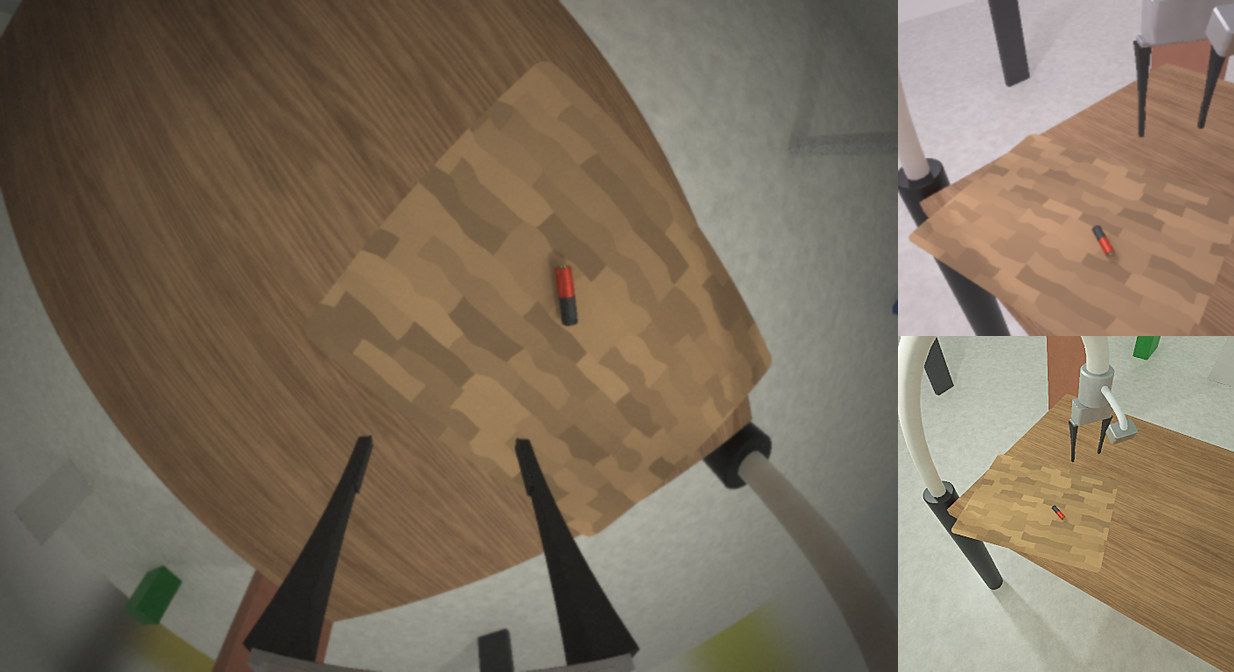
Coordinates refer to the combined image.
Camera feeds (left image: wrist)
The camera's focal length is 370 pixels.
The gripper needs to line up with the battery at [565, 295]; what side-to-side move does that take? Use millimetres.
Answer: 99 millimetres to the right.
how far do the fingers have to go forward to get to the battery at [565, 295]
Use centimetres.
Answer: 13.4 centimetres.
